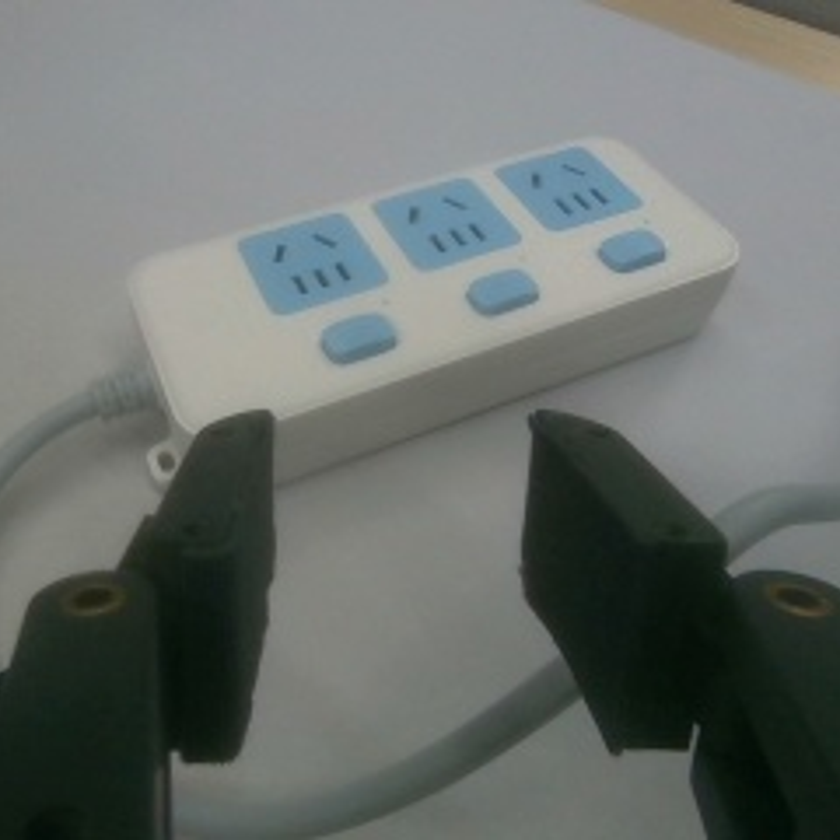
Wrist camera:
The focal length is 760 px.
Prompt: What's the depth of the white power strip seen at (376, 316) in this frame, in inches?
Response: 7.8 inches

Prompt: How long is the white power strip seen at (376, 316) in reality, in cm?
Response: 16.5 centimetres

